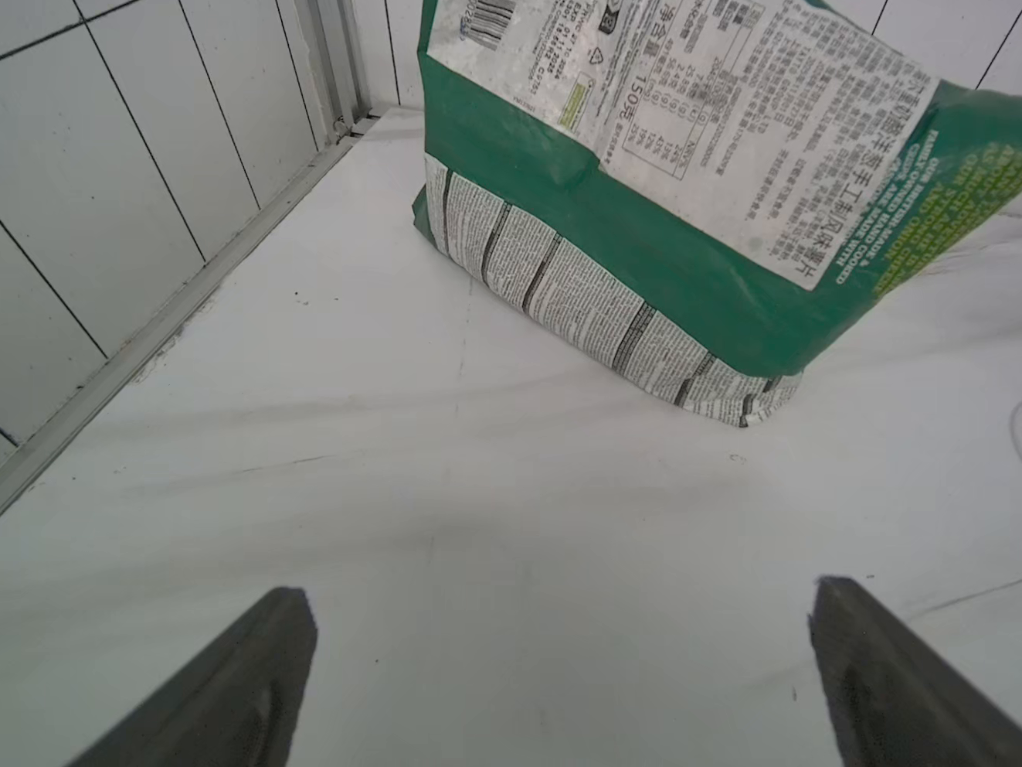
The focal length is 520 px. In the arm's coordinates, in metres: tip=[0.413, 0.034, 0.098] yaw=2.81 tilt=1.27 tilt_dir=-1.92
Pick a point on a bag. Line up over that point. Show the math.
Bag: pixel (703, 166)
Going straight down, the gripper lands at: (520, 709)
Gap right in the image ~ 0.056 m
Gap up in the image ~ 0.129 m
Image right, in the arm's axes = (cos(yaw), sin(yaw)) = (cos(2.81), sin(2.81)) = (-0.946, 0.326)
Image up, in the arm's axes = (-sin(yaw), cos(yaw)) = (-0.326, -0.946)
Move = gap right * image right + gap up * image up = 0.056 * (-0.946, 0.326) + 0.129 * (-0.326, -0.946) = (-0.095, -0.104) m
Goal = tip + move = (0.413, 0.034) + (-0.095, -0.104) = (0.318, -0.070) m
Length of the move = sqrt((-0.095)**2 + (-0.104)**2) = 0.141 m
Lined up before the move (within 0.02 m)? 0.141 >= 0.02, so no
